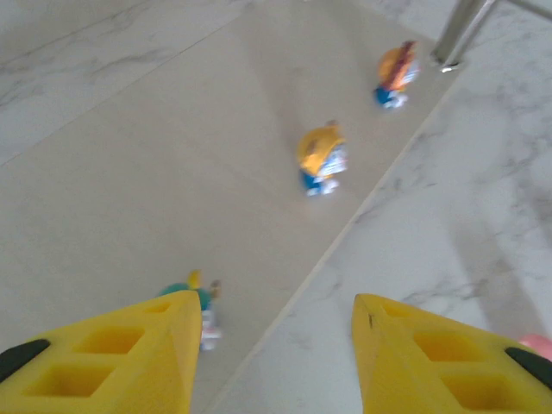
When adding a border on one side to centre the slanting metal leg located at column 468, row 16, which side is left without a border, left or right?
[1] right [2] left
[2]
Would pushing the slanting metal leg located at column 468, row 16 toward the gripper mean moving it rightward in the camera's view?
[1] yes [2] no
[2]
